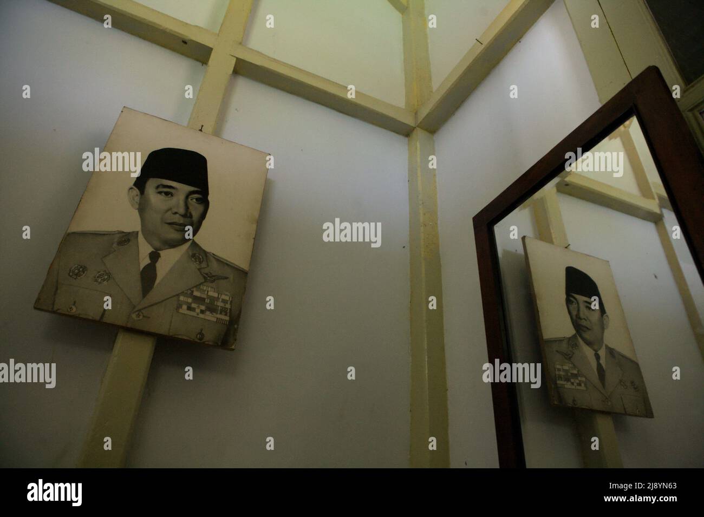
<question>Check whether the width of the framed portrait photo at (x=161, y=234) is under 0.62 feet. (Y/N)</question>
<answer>N</answer>
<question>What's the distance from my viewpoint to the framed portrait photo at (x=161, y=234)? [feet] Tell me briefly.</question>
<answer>The depth is 4.1 feet.</answer>
